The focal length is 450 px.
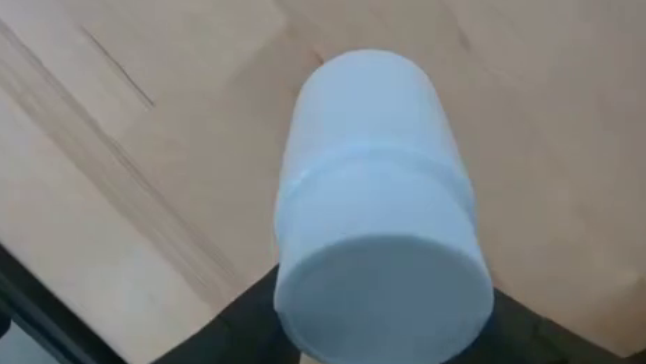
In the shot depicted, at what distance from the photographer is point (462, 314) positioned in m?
0.072

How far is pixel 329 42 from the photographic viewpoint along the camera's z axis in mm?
177

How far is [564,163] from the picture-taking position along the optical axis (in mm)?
178

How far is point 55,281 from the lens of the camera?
0.760 ft

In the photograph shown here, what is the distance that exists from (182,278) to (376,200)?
0.173 m

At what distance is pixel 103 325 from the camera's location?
0.772 ft

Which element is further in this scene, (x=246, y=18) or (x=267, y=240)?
(x=267, y=240)

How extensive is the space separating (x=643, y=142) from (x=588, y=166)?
0.021 metres

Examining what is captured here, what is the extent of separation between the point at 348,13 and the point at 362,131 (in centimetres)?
10.2

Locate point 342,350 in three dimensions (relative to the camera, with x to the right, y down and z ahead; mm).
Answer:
(3, 29, 76)

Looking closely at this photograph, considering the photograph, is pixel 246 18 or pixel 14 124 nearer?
pixel 246 18

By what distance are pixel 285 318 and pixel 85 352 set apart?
8.50 inches

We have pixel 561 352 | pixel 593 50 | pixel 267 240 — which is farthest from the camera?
pixel 267 240

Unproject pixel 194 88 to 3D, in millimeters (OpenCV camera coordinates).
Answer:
(-54, -39, 190)

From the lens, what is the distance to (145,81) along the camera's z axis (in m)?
0.192

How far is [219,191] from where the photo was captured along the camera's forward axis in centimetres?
20.2

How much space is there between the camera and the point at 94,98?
19.8 cm

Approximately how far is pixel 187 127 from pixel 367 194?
5.56 inches

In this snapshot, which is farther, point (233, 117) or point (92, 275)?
point (92, 275)

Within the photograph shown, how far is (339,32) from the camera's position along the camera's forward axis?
0.175 metres

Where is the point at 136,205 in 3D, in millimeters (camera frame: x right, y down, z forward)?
(-88, 11, 211)

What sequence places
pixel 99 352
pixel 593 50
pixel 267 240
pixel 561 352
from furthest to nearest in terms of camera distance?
pixel 99 352 → pixel 267 240 → pixel 593 50 → pixel 561 352

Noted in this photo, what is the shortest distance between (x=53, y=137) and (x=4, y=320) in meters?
0.109
